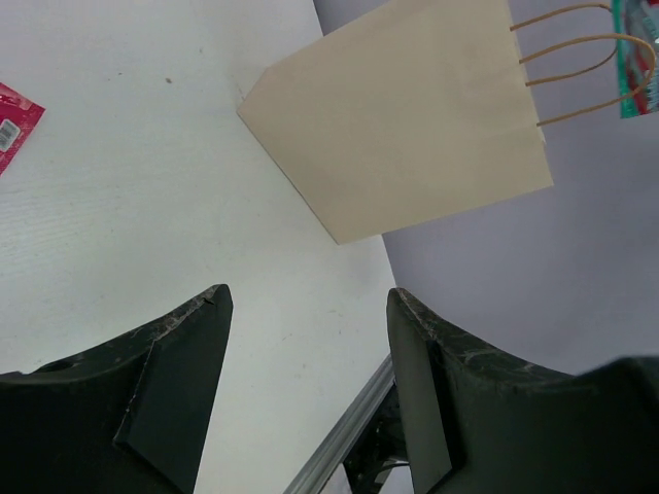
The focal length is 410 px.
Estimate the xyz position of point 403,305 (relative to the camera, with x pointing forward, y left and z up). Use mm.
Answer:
(121, -24, -16)

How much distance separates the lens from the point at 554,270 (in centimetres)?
71.2

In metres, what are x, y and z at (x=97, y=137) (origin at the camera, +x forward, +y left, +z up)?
(0.353, 0.198, 0.100)

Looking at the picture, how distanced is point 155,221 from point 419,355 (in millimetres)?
347

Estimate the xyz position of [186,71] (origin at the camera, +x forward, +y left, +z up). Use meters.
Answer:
(0.449, 0.151, 0.201)

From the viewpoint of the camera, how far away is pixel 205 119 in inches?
18.16

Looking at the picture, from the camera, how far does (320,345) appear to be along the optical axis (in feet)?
1.872

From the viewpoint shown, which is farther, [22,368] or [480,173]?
[480,173]

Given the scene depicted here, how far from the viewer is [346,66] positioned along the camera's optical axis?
0.434m

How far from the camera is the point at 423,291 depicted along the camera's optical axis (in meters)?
0.849

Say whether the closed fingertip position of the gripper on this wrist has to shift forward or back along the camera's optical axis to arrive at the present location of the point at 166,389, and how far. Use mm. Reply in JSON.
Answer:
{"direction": "back", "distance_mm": 59}

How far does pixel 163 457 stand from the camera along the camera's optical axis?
0.089m

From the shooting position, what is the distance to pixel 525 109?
0.424 meters

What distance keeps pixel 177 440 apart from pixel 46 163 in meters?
0.308

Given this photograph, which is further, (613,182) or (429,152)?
(613,182)

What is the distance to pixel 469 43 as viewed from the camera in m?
0.393

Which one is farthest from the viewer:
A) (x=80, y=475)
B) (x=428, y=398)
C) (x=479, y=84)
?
(x=479, y=84)

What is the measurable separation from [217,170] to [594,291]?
65.2cm

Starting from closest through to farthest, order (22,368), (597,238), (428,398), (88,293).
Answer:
(428,398) < (22,368) < (88,293) < (597,238)

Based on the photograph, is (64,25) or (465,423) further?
(64,25)

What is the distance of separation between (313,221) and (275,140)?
5.47 inches

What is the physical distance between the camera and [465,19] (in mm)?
378

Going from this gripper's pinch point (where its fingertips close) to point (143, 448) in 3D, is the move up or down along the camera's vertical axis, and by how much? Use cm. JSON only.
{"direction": "down", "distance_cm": 2.3}

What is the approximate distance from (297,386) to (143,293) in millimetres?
239

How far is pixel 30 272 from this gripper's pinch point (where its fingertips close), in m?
0.256

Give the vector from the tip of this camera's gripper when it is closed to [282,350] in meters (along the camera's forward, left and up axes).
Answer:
(0.354, 0.043, -0.107)

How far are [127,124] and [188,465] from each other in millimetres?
358
